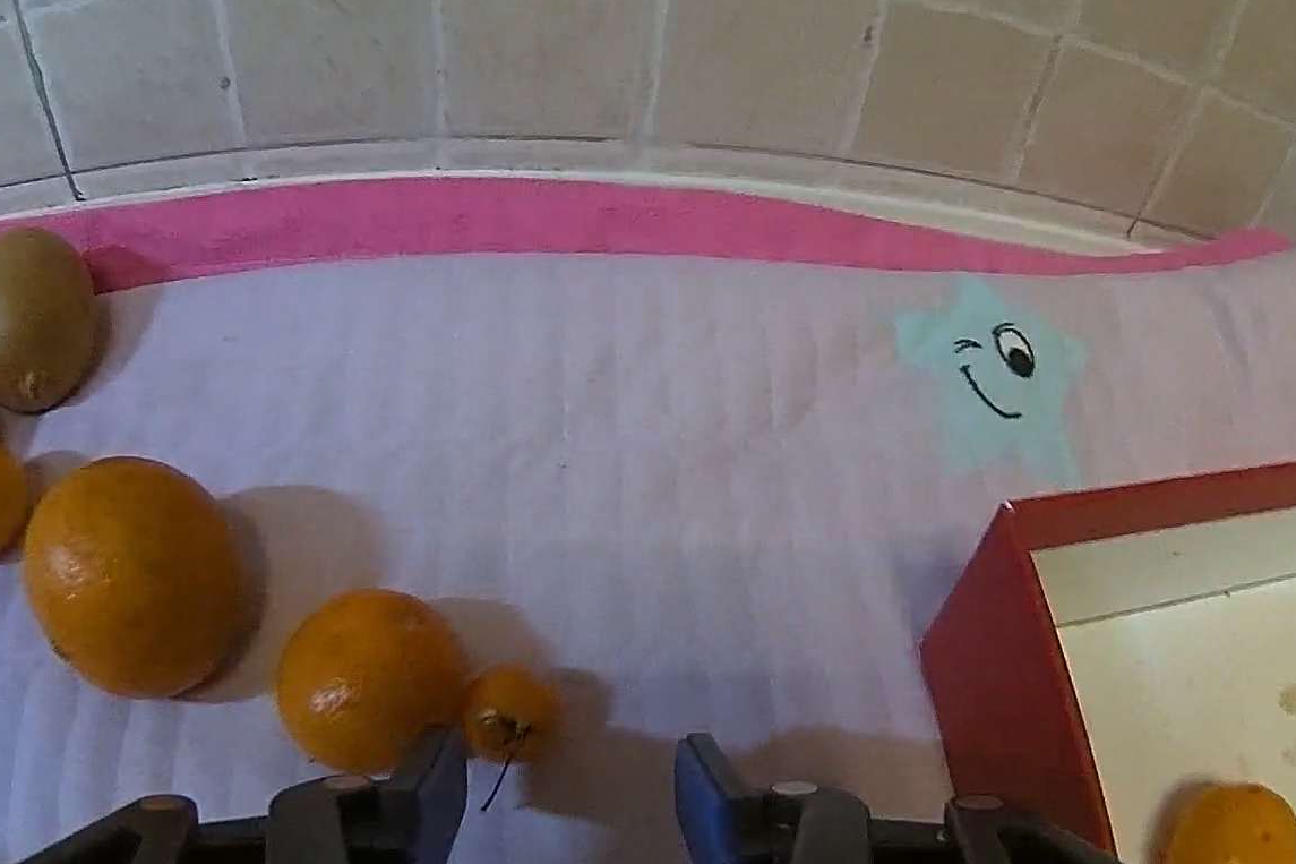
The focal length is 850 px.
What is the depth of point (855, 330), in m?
0.256
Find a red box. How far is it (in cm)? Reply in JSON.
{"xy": [1001, 650], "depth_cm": 15.7}
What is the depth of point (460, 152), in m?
0.279
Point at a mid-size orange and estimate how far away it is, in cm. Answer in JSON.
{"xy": [369, 678], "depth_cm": 16.8}
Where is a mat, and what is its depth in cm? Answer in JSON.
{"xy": [684, 446], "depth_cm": 23.4}
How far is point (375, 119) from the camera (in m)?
0.266
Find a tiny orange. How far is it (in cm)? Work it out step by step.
Location: (511, 709)
Edge pixels: (463, 715), (561, 715)
Span in the image = 561 - 463 = 98 px
True span ≈ 2.1 cm
Depth = focal length · true span / span in the image = 850 · 2.1 / 98 = 18.2 cm
